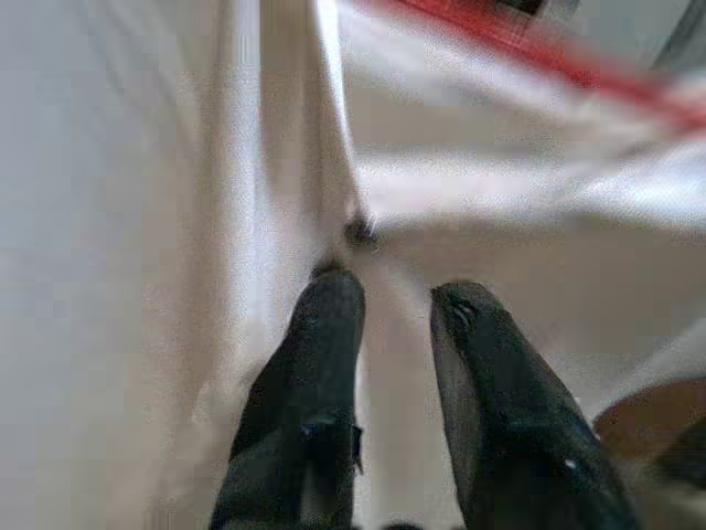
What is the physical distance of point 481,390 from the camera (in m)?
0.065

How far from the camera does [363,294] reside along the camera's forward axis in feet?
0.291

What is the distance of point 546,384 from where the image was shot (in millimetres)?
65

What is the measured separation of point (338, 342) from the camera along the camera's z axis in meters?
0.071

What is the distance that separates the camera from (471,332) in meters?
0.073

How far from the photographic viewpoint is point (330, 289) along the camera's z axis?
83 mm
